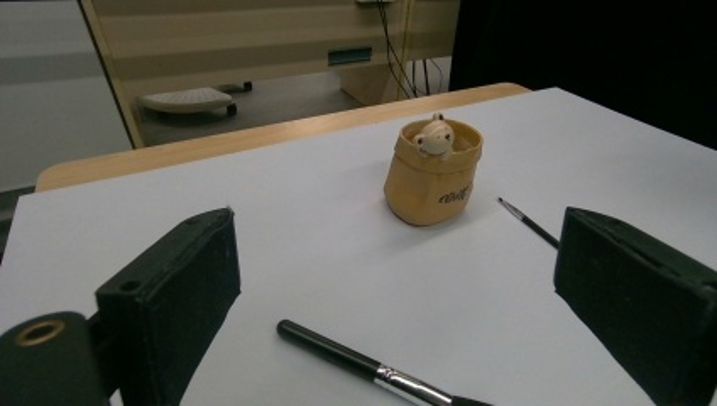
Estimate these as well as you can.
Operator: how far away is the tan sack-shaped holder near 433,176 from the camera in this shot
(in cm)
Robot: Roughly 31.3 cm from the viewpoint.
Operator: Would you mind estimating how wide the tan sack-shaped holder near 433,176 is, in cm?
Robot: My estimate is 7.5 cm.
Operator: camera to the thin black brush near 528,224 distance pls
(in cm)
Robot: 35.6 cm from the camera.
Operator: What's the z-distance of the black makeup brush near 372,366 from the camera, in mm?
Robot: 225 mm from the camera.
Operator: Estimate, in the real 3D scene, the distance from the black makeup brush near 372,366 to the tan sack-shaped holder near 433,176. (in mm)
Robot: approx 161 mm
